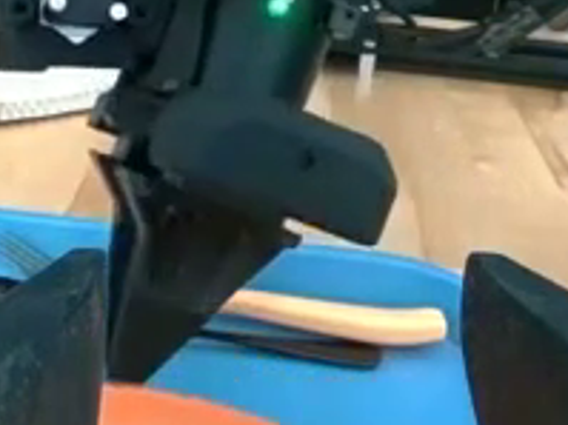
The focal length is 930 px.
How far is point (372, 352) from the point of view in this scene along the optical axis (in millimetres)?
413

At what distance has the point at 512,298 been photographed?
0.313 feet

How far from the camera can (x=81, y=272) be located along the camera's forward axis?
0.10 meters

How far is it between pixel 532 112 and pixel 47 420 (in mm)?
692

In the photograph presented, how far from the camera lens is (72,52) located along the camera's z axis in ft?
0.94

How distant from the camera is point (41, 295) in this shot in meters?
0.09

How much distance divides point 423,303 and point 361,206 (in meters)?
0.19

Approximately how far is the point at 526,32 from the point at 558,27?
20.0 centimetres

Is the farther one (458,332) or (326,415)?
(458,332)

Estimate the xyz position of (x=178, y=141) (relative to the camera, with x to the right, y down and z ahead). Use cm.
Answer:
(-2.9, -1.9, 24.8)

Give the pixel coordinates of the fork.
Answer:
(338,315)

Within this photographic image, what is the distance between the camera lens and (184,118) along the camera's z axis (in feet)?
0.82

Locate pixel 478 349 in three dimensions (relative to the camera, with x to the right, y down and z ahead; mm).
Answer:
(20, 14, 103)

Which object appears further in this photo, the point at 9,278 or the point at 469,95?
the point at 469,95

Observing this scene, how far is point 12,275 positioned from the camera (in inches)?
17.02

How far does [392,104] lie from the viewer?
2.328 ft

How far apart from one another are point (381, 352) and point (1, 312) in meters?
0.34

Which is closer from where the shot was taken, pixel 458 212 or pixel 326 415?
pixel 326 415
